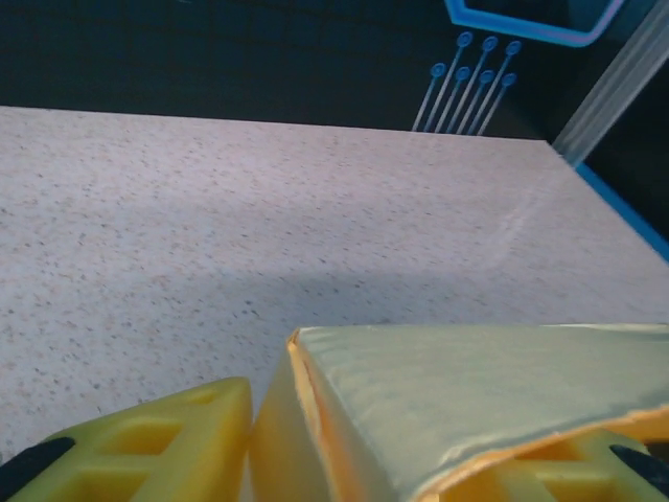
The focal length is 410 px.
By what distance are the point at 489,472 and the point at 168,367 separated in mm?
244

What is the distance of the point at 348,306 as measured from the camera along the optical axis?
32.8cm

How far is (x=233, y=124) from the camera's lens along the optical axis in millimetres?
463

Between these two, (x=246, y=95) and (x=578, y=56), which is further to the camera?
(x=578, y=56)

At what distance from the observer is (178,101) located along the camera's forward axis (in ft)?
1.43

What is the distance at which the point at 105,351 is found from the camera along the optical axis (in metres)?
0.26

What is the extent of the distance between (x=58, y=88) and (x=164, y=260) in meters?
0.23

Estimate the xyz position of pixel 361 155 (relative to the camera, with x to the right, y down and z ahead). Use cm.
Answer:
(3.2, -11.3, 48.3)

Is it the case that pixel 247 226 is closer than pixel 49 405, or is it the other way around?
pixel 49 405

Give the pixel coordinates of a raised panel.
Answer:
[470, 396]

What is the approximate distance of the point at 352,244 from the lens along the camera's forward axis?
37.8 centimetres

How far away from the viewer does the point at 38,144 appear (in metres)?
0.37

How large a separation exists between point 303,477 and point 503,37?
0.54 metres

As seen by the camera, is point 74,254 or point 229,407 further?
point 74,254

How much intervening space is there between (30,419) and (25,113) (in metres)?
0.31

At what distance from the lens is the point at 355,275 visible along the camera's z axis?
353 millimetres

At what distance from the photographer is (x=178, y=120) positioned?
442 millimetres

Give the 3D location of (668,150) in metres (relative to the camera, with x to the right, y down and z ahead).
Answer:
(0.439, -0.132, 0.529)
